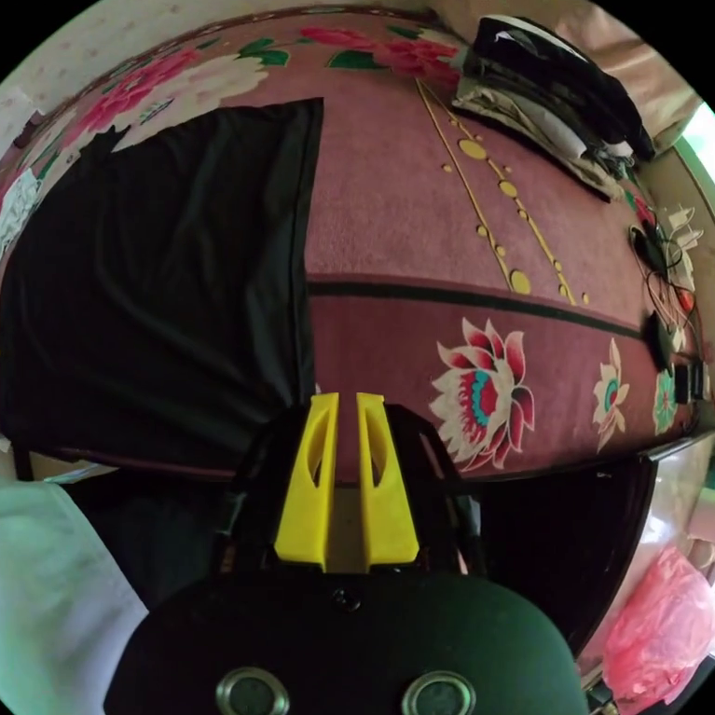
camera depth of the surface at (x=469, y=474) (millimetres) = 286
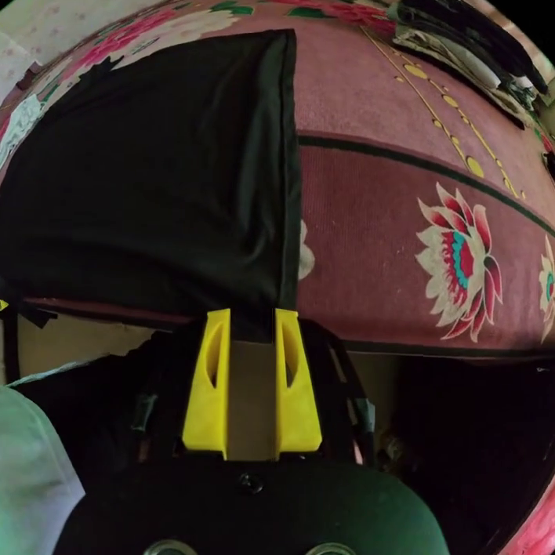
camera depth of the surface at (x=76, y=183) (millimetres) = 236
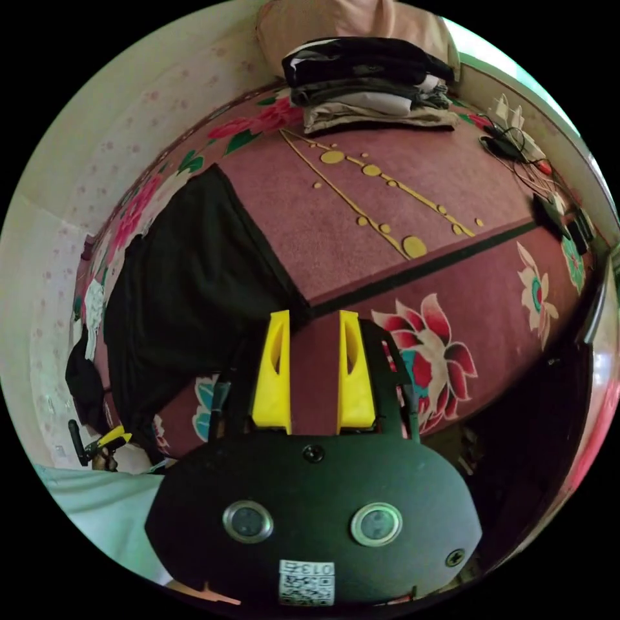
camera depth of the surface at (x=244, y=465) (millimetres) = 41
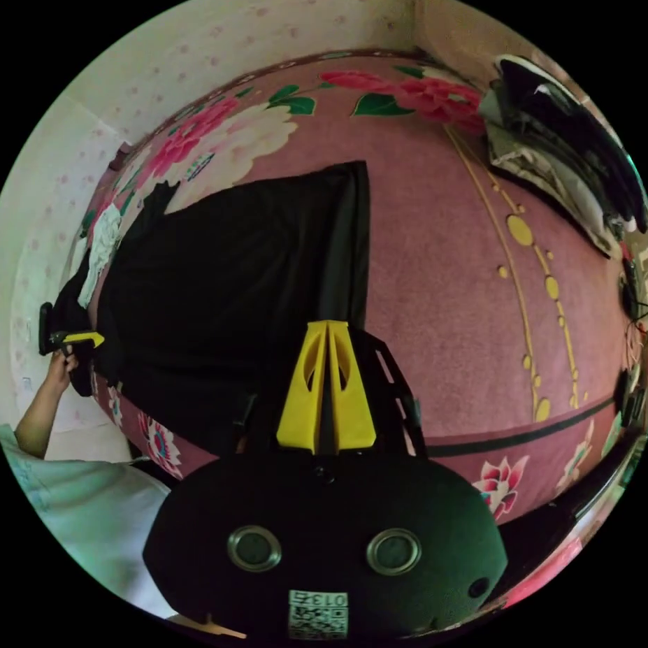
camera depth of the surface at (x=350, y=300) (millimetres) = 214
